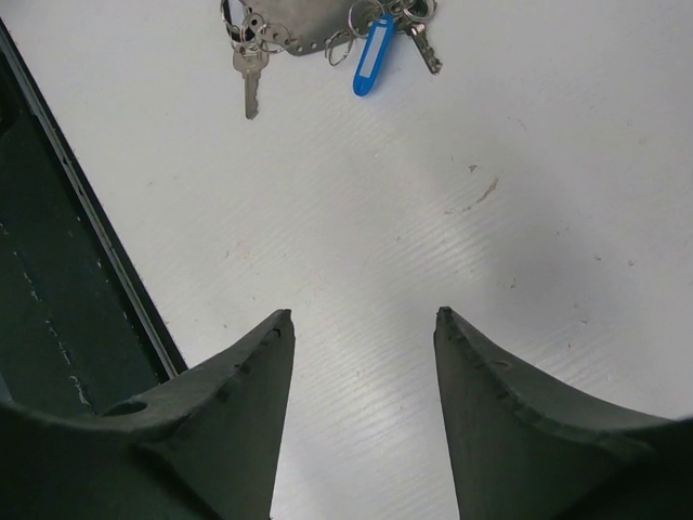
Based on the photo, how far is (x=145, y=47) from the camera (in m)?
0.344

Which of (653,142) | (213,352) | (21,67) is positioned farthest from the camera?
(21,67)

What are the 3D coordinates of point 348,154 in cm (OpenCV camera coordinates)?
(0.1, -6.7, 29.6)

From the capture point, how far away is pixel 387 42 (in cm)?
27.9

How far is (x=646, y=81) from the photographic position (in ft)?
0.803

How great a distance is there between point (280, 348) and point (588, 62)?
0.787 ft

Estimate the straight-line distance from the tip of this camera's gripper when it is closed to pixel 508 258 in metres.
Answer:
0.147

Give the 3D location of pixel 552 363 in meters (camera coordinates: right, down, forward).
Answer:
(0.116, 0.058, 0.257)

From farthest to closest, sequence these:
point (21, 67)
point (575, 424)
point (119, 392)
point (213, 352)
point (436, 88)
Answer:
point (21, 67) > point (119, 392) > point (213, 352) > point (436, 88) > point (575, 424)

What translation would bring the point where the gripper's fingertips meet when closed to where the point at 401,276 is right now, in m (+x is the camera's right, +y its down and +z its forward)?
(0.028, -0.009, 0.136)

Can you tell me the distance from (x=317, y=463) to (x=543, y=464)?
0.882 feet

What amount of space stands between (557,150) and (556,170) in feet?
0.038

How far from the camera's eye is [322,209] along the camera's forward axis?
301 mm

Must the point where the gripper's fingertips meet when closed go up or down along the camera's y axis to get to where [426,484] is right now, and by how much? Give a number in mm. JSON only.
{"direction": "down", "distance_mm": 117}

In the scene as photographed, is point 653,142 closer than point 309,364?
Yes

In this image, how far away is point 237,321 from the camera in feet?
1.046

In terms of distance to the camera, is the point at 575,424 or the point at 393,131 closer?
the point at 575,424

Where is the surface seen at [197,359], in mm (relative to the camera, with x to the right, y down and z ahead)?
(-103, 69, 329)

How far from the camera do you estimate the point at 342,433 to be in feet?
0.969

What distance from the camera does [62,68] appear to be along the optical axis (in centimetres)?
36.8

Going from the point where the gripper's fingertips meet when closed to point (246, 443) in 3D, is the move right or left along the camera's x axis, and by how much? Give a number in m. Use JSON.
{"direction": "left", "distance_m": 0.025}

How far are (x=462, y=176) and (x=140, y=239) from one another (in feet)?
0.759

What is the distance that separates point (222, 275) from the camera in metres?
0.323

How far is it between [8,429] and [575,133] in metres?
0.280

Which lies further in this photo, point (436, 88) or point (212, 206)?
point (212, 206)

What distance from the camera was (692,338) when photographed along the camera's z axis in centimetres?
23.6

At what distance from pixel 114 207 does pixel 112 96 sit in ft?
0.269
